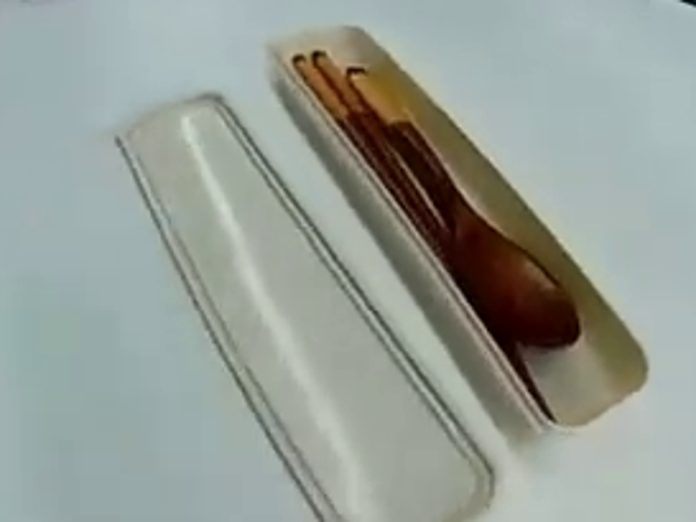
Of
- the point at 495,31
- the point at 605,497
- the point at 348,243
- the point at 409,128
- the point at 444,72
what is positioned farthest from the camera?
the point at 495,31

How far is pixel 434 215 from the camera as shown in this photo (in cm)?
21.8

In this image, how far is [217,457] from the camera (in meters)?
0.164

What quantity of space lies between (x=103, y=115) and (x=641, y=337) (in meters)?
0.291

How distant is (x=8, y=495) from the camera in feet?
0.500

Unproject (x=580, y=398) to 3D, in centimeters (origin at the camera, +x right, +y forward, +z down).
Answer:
(8.0, 17.0, 4.5)

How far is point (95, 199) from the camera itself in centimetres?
23.5

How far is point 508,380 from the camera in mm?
177

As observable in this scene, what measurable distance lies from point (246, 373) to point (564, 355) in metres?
0.114

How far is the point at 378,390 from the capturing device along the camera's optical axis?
0.591 feet

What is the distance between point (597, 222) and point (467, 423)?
124mm

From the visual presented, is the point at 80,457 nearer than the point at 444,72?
Yes

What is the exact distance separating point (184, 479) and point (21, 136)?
0.231 meters

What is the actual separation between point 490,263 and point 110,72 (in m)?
0.258

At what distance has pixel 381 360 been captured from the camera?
0.187 metres

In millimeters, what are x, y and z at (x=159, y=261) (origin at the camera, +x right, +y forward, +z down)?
(-77, 212, -2)

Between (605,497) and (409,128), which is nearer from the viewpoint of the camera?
(605,497)

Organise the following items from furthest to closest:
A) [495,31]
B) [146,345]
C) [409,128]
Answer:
[495,31] → [409,128] → [146,345]

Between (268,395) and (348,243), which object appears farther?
(348,243)

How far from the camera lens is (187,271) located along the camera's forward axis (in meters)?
0.209

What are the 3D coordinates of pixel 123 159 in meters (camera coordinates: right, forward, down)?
(-0.111, 0.251, -0.055)

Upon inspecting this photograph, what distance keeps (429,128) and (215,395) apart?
151 mm

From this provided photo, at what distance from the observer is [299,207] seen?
23.0 centimetres
